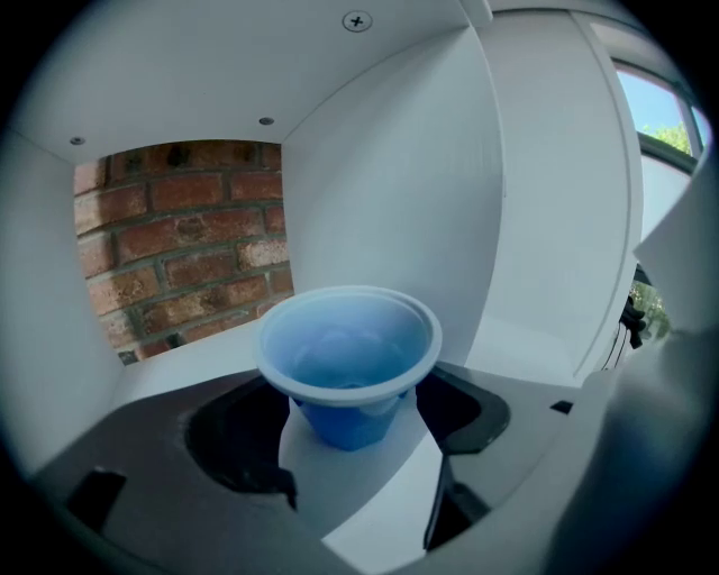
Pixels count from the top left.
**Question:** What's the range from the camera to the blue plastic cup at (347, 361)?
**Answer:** roughly 3.8 in

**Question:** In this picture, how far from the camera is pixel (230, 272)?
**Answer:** roughly 9.7 in

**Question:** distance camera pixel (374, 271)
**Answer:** roughly 4.6 in

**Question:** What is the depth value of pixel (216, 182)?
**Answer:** roughly 7.6 in

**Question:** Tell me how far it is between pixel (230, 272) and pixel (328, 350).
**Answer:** roughly 10.1 in

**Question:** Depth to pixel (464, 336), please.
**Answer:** roughly 3.2 in

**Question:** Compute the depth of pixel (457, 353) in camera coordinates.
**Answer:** roughly 3.4 in

